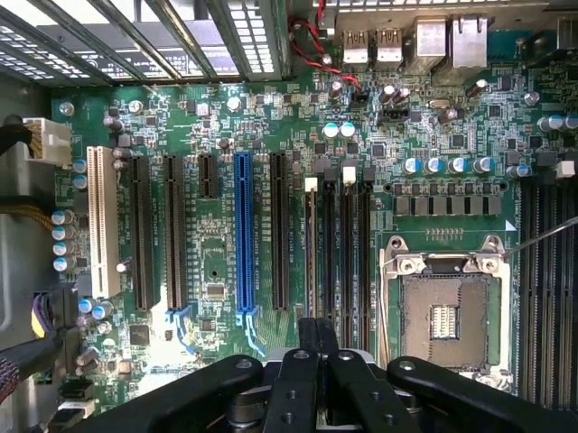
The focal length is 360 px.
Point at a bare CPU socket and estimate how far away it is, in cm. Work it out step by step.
Position in the image: (447, 315)
Edges: (403, 321), (486, 321)
Span in the image = 486 − 403 = 83 px
Actual span ≈ 4.9 cm
Depth = focal length × actual span ÷ span in the image = 360 × 4.9 ÷ 83 = 21.3 cm
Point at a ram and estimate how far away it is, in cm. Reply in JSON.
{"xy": [312, 244], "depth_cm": 20.7}
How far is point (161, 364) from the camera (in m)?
0.22
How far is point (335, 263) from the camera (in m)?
0.21
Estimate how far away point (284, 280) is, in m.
0.21
